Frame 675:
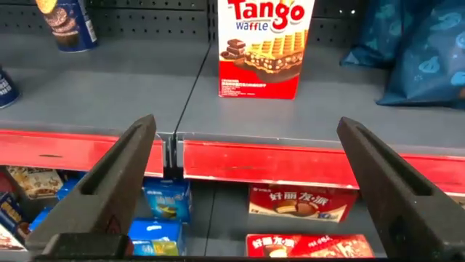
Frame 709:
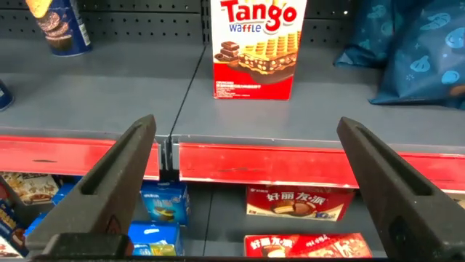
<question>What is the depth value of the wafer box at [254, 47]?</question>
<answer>about 288mm</answer>
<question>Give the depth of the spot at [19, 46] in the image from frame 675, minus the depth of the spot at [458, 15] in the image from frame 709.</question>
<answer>185mm</answer>
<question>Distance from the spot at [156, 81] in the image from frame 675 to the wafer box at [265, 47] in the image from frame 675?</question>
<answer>about 168mm</answer>
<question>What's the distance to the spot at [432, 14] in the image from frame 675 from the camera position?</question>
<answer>about 295mm</answer>
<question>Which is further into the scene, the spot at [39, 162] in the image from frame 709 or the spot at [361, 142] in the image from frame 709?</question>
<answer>the spot at [39, 162] in the image from frame 709</answer>
